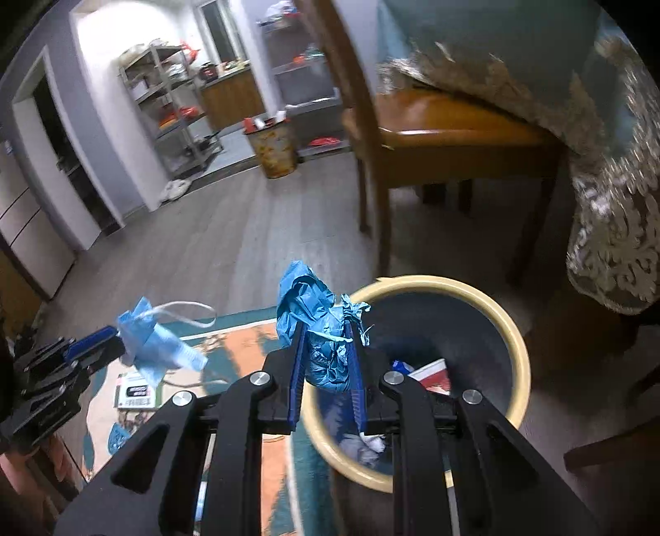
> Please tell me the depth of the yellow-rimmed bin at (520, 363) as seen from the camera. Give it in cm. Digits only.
20.3
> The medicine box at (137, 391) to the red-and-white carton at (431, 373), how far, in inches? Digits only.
20.1
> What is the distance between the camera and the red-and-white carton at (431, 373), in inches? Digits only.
15.7
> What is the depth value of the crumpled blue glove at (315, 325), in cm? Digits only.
13.1
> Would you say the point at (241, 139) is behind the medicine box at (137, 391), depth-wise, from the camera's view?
yep
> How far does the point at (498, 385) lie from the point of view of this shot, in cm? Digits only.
24.1
